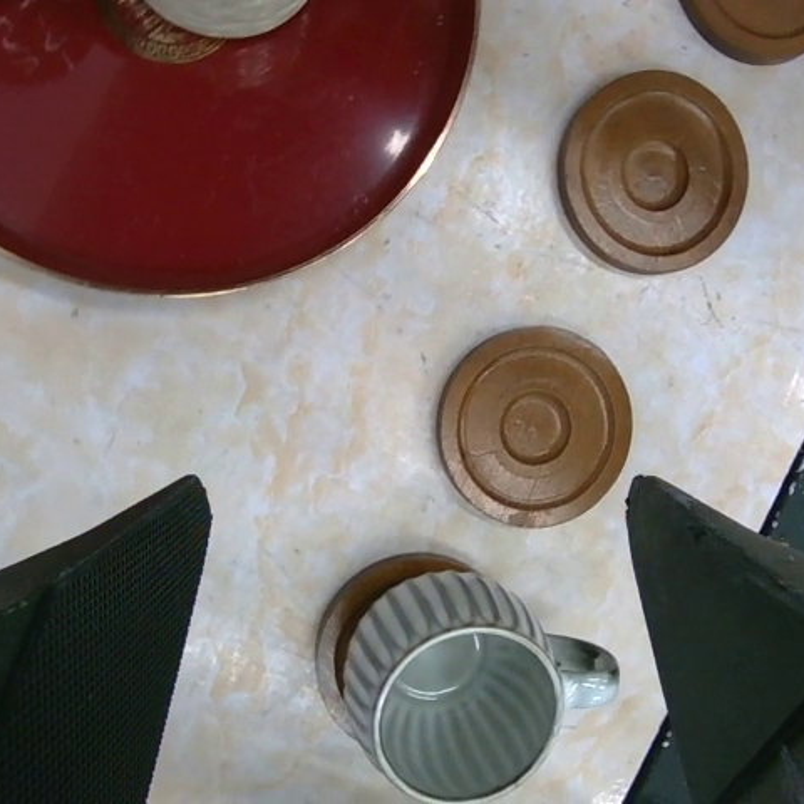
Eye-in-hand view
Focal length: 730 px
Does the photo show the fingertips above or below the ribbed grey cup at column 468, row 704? In the photo, the fingertips are above the ribbed grey cup at column 468, row 704.
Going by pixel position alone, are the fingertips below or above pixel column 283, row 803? In the shot, the fingertips are above pixel column 283, row 803.
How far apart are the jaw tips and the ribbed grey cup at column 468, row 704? My estimate: 10.8 inches.
